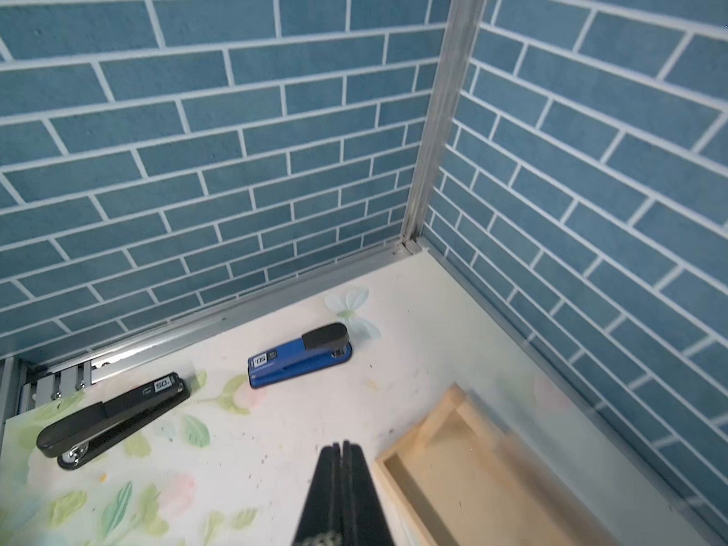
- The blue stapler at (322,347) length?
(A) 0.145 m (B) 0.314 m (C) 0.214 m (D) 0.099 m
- A
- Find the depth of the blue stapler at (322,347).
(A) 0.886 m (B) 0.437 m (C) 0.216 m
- B
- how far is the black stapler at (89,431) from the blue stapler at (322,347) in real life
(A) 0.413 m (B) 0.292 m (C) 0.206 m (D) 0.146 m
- B
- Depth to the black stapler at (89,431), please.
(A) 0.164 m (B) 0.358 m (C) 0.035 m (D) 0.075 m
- B
